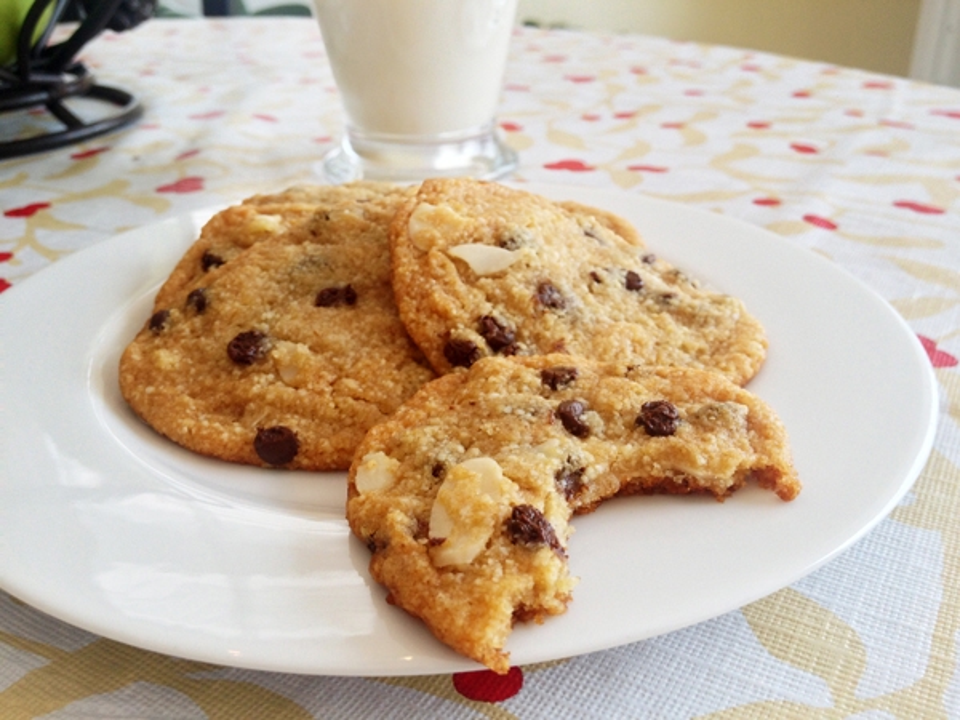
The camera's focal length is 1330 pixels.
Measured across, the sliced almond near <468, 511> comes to 1.1 centimeters.
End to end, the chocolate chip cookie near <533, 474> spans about 7.7 centimeters.
